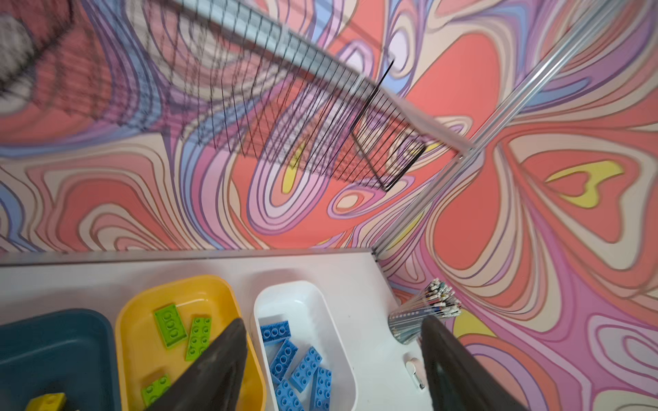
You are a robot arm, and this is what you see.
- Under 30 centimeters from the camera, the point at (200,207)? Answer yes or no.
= No.
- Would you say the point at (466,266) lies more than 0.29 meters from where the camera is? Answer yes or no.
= Yes.
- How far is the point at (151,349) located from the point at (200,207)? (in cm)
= 23.7
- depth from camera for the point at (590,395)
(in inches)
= 17.3
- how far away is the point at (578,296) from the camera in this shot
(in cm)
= 46.4
